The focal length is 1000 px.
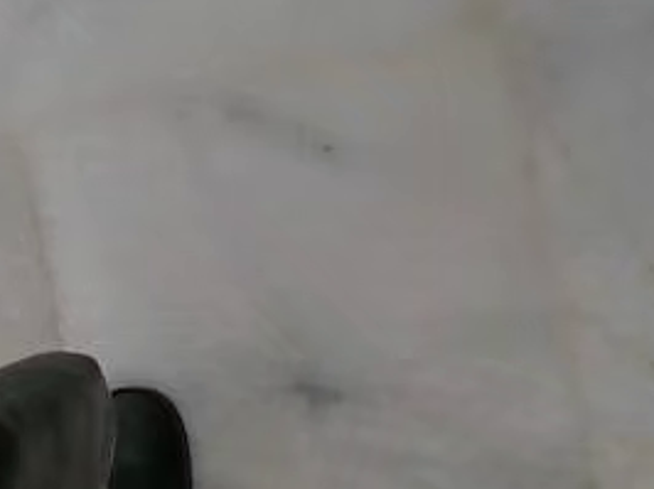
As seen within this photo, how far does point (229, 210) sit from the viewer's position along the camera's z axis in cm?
63.1

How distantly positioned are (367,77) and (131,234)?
181 mm

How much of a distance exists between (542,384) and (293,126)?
22.7 cm

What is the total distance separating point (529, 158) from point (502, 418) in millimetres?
167

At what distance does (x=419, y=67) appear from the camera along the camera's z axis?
2.128ft

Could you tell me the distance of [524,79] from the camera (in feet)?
2.141

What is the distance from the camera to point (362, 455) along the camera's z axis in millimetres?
619

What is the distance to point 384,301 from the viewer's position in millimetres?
631

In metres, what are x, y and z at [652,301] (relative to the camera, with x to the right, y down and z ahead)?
(0.206, 0.037, 0.644)

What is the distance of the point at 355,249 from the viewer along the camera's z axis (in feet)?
2.079

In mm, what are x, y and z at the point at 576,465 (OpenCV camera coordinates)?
(157, 140, 628)

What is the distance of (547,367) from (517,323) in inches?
1.32

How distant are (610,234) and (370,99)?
0.176 m

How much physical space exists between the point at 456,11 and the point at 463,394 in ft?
0.807

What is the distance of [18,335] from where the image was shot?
0.615 m

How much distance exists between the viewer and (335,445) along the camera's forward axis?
61.8 cm

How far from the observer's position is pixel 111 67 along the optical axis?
63.8 cm

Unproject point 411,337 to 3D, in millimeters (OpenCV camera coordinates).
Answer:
(53, 60, 629)
